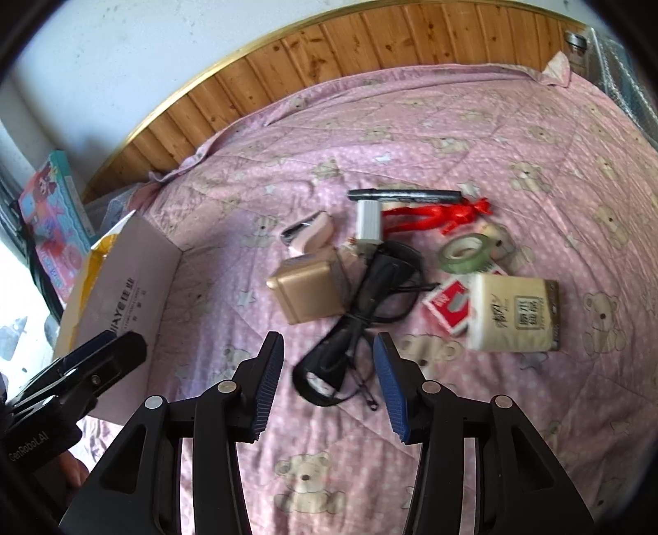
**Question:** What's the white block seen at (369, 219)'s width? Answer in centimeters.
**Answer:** Just about 2.3 cm.

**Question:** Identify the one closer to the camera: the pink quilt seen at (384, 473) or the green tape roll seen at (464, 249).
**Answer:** It looks like the pink quilt is nearer.

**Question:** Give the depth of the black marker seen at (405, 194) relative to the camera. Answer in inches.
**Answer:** The black marker seen at (405, 194) sits about 9.9 in away.

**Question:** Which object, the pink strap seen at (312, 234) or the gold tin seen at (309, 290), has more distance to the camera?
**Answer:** The pink strap is further.

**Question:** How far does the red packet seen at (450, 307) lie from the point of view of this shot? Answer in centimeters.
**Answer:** 17.7 cm or so.

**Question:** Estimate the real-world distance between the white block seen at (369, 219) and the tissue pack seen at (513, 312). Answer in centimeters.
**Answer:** Straight line: 14.5 cm.

